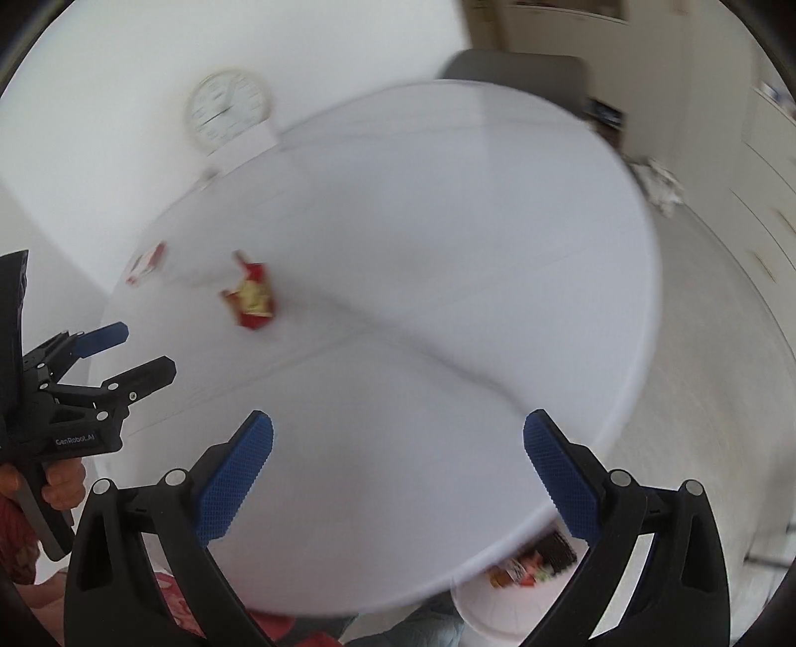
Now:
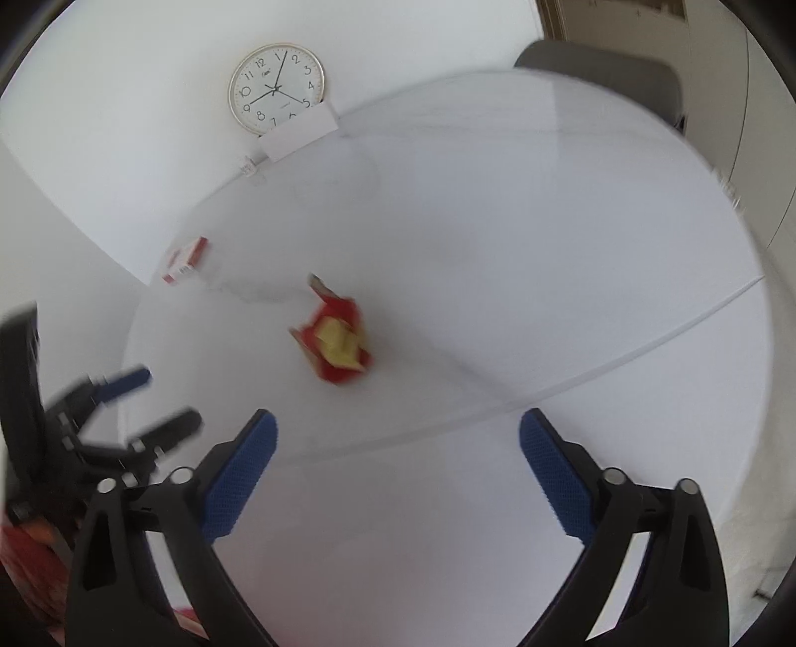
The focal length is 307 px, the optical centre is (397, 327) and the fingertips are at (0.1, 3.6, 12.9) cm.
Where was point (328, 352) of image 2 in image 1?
[245, 305]
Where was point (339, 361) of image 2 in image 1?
[252, 310]
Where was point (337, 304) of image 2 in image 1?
[252, 268]
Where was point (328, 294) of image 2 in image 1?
[247, 262]
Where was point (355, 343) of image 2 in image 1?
[266, 297]
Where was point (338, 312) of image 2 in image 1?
[253, 275]
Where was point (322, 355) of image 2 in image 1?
[239, 306]
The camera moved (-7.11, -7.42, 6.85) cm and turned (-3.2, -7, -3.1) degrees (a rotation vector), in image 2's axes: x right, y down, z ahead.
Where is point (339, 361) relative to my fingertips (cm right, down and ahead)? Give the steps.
In image 1: (252, 310)
Lens distortion: small
Without the rotation = (252, 310) rotated by (3.2, 7, 3.1) degrees = (296, 287)
Disparity in y = 287 - 361 = -74 px
Pixels from centre = 287 - 327 = -40 px
Depth = (focal length * move down - pixels from centre * move ahead) / disparity = (307 * (-7.42) - (-40) * 6.85) / (-74) = (-2277.94 - (-274)) / (-74) = -2003.94 / (-74) = 27.1 cm
Right of the camera = (x - centre x) * depth / focal length = (339 - 397) * 27.1 / 307 = -5.1 cm
Down from the camera = (y - centre y) * depth / focal length = (361 - 327) * 27.1 / 307 = 3.0 cm
Offset = (right, down, depth) - fingertips = (-5.1, 3.0, 27.1) - (0.1, 3.6, 12.9) = (-5.2, -0.6, 14.2) cm
Between the fingers? no
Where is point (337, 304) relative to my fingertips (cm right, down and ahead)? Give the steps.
In image 1: (252, 268)
Lens distortion: too large to triangulate
Estimated depth ≈ 28.3 cm
Right of the camera = (x - centre x) * depth / focal length = (337 - 397) * 28.3 / 307 = -5.5 cm
Down from the camera = (y - centre y) * depth / focal length = (304 - 327) * 28.3 / 307 = -2.1 cm
Offset = (right, down, depth) - fingertips = (-5.5, -2.1, 28.3) - (0.1, 3.6, 12.9) = (-5.6, -5.7, 15.4) cm
Between the fingers? no
